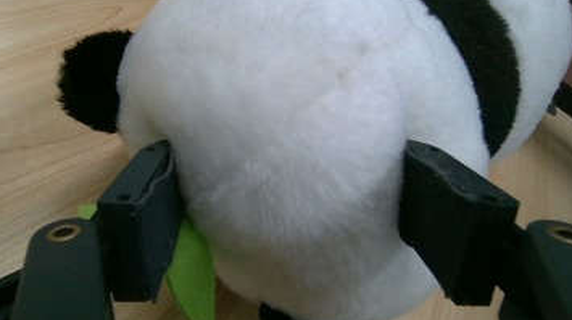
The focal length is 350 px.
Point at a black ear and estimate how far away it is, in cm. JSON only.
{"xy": [89, 98], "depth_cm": 12.8}
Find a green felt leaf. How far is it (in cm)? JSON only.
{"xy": [190, 275], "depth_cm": 10.2}
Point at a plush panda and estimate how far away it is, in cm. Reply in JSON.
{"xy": [287, 66], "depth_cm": 9.3}
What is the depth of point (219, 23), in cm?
9.9
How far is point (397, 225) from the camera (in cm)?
9.2
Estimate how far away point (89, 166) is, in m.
0.156
